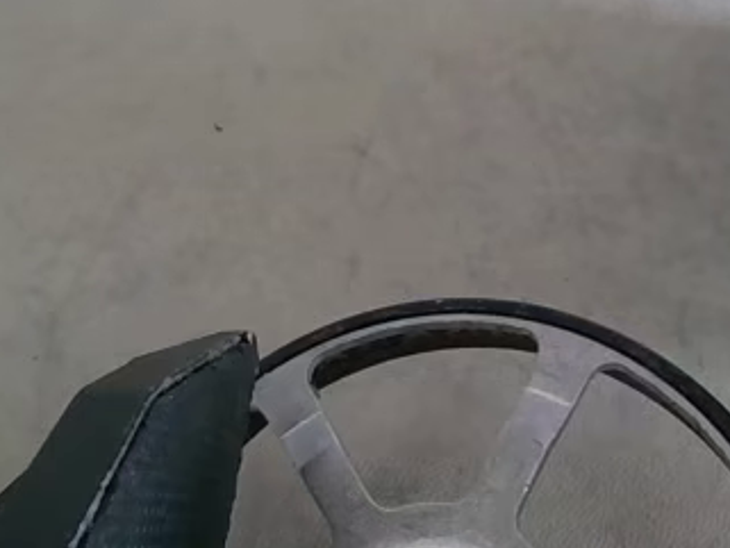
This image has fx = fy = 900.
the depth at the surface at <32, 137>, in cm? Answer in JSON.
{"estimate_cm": 17.2}
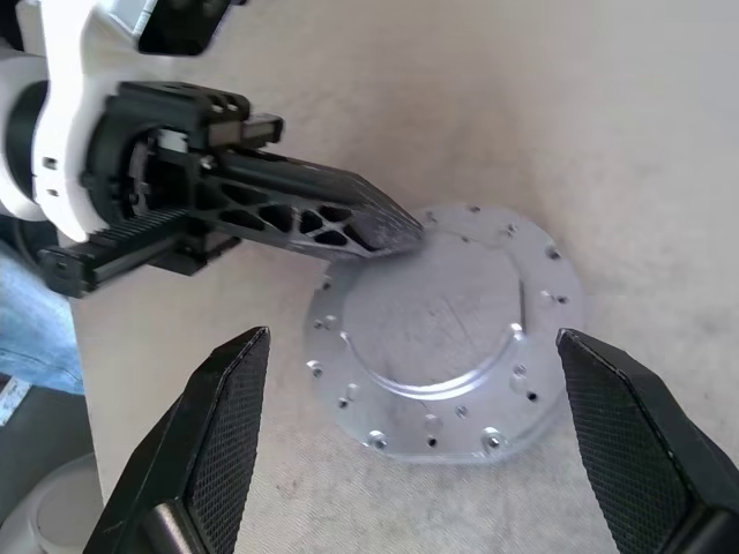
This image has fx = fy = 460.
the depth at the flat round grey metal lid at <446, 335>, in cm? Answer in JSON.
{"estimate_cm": 14.6}
